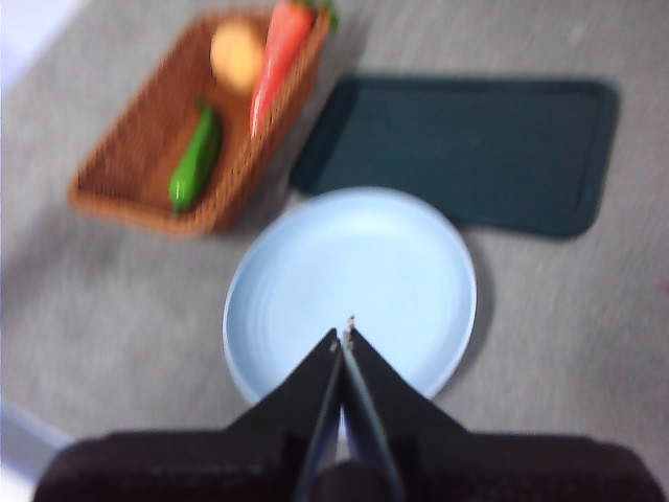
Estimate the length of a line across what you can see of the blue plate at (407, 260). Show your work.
Physical size: about 19.9 cm
Opposite edges: (225, 298), (476, 289)
Size in pixels = sqrt((476 - 225)^2 + (298 - 289)^2) = 251 px
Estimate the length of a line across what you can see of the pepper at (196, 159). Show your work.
Physical size: about 3.2 cm
Opposite edges: (183, 154), (214, 166)
Size in pixels = sqrt((214 - 183)^2 + (166 - 154)^2) = 33 px
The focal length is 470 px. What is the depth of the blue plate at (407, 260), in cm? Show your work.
Distance from the camera = focal length * physical size / size in pixels = 470 * 19.9 / 251 = 37.3 cm
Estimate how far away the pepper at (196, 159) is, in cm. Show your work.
Distance from the camera = focal length * physical size / size in pixels = 470 * 3.2 / 33 = 45.6 cm
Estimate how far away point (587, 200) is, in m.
0.355
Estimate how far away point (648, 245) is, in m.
0.330
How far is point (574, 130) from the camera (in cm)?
38.7
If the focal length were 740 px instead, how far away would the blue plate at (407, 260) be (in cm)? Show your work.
Distance from the camera = focal length * physical size / size in pixels = 740 * 19.9 / 251 = 58.7 cm
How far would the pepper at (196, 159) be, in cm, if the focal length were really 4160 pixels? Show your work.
Distance from the camera = focal length * physical size / size in pixels = 4160 * 3.2 / 33 = 403.4 cm
